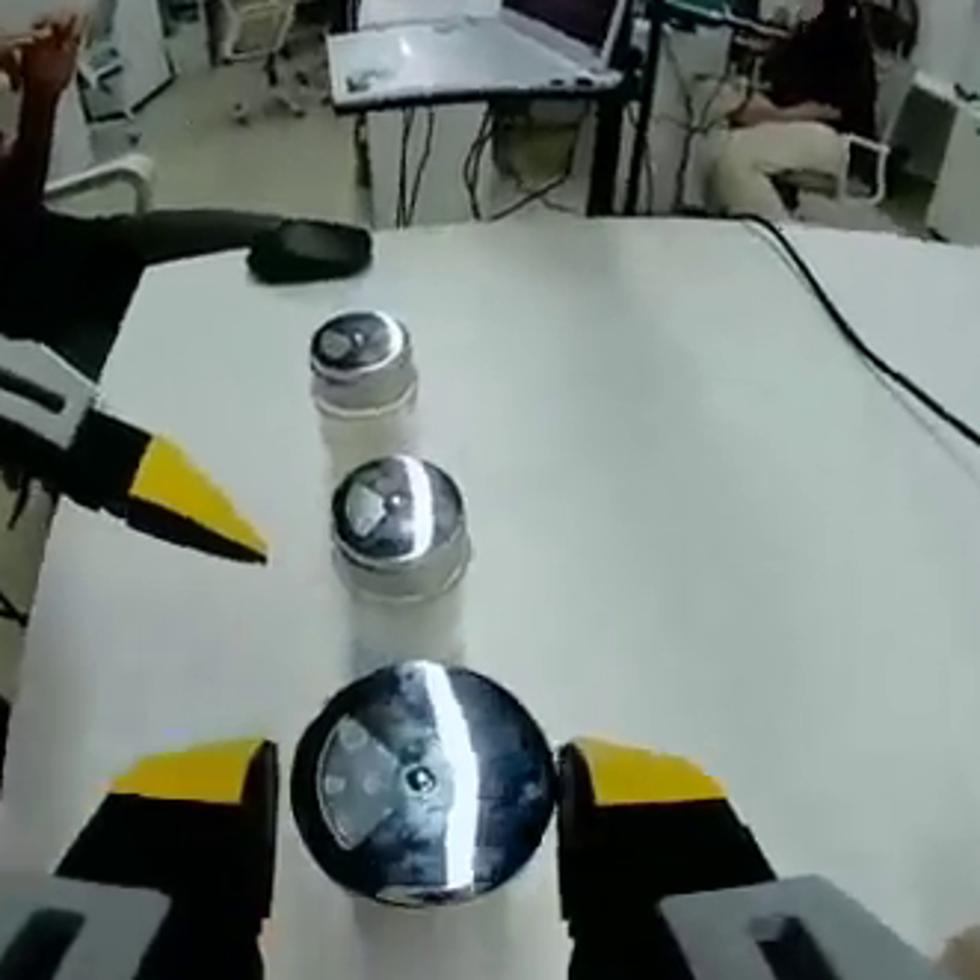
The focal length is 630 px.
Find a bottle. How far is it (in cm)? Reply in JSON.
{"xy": [359, 347], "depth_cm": 26.1}
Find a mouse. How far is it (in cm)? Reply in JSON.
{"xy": [300, 253], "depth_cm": 45.8}
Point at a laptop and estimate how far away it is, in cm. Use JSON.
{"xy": [546, 45], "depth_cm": 55.7}
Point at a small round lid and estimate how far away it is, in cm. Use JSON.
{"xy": [418, 765], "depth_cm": 11.7}
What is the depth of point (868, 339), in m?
0.406
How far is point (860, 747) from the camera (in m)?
0.208
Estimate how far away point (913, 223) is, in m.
2.305
